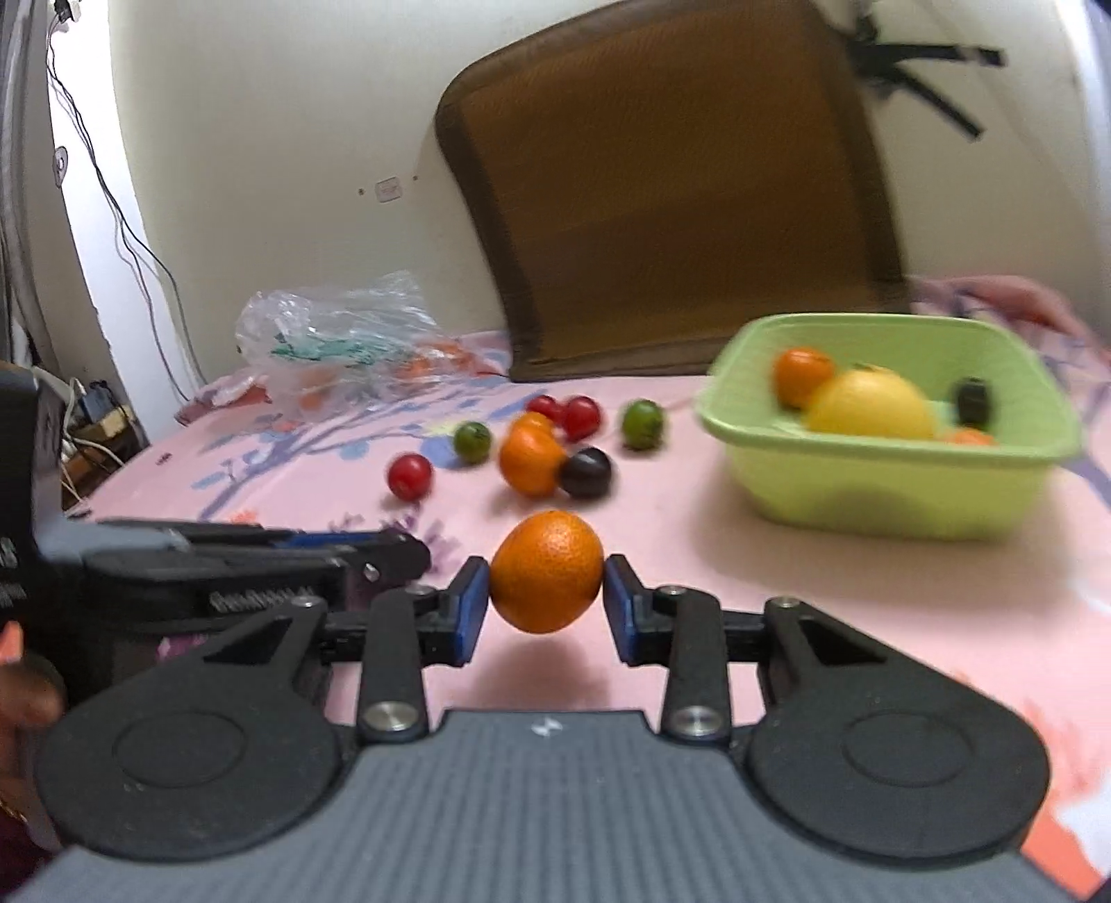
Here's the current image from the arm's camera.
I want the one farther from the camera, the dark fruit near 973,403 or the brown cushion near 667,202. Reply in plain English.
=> Comparing the dark fruit near 973,403 with the brown cushion near 667,202, the object at greater depth is the brown cushion.
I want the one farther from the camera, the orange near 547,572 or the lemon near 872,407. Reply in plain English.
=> Comparing the orange near 547,572 with the lemon near 872,407, the object at greater depth is the lemon.
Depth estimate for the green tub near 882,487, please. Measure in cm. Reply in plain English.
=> The green tub near 882,487 sits 16.5cm from the camera.
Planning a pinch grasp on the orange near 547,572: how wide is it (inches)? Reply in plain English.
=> The physical width of the orange near 547,572 comes out to 1.4in.
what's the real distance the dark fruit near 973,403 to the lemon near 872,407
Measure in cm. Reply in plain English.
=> The dark fruit near 973,403 and the lemon near 872,407 are 11.3cm apart.
